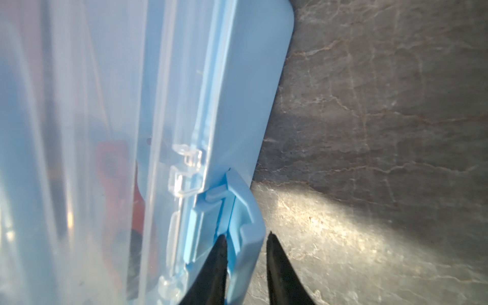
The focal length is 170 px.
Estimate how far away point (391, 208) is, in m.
0.097
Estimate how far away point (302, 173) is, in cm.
12.2
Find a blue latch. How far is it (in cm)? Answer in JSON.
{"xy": [219, 217], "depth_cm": 9.5}
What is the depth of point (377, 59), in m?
0.092
